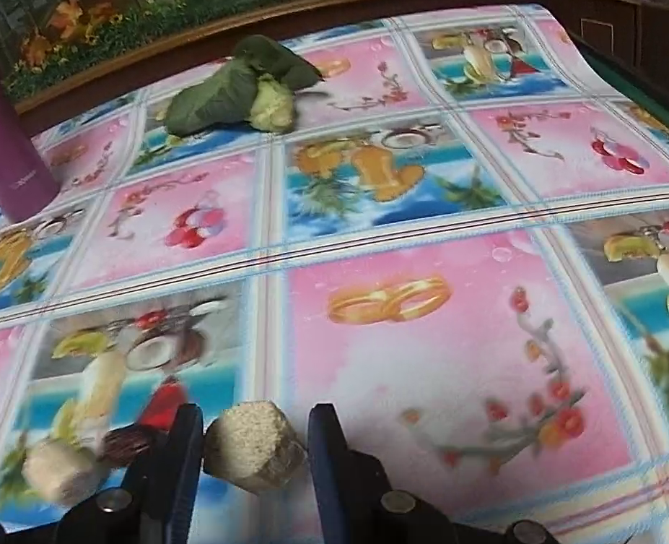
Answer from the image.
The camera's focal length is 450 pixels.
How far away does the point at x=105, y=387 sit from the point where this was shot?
7 in
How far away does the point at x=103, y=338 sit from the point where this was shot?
8 in
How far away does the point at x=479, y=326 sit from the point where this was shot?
7 in
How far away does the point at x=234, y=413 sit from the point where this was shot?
5 in
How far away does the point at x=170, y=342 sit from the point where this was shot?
8 in
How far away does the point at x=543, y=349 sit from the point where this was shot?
6 in
